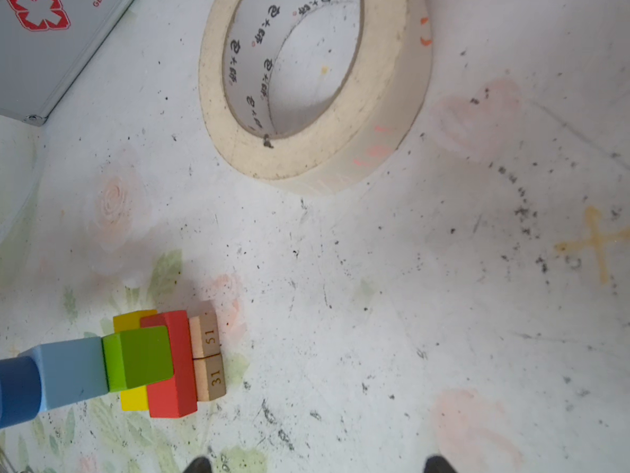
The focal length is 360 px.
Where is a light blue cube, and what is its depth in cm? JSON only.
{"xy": [71, 362], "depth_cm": 18.5}
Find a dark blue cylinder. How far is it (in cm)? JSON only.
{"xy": [11, 379], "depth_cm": 16.6}
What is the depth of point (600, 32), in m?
0.133
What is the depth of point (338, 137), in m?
0.149
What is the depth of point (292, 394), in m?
0.205
